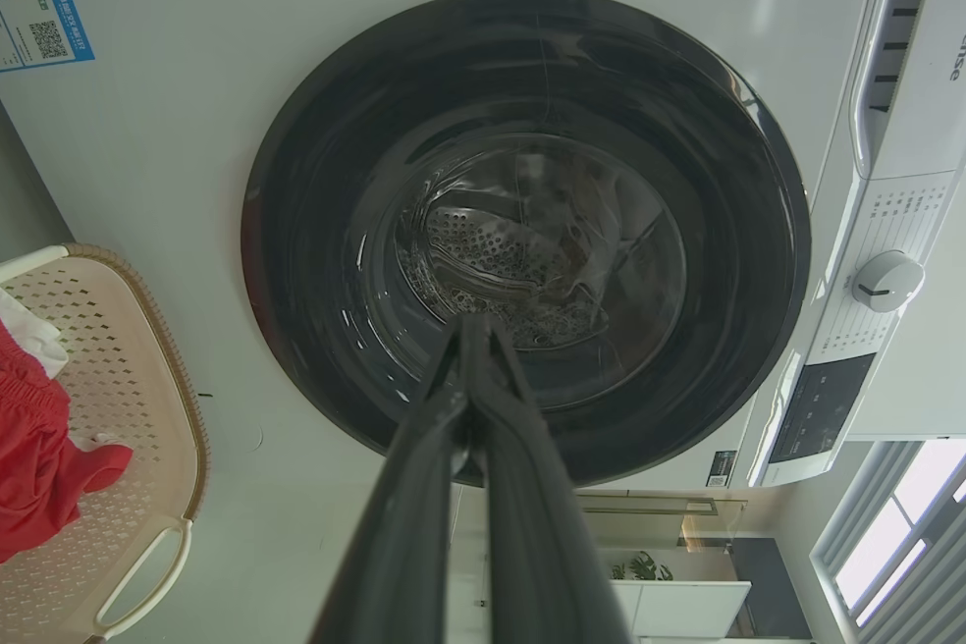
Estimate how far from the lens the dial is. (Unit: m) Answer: 0.40 meters
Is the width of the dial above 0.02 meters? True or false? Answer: true
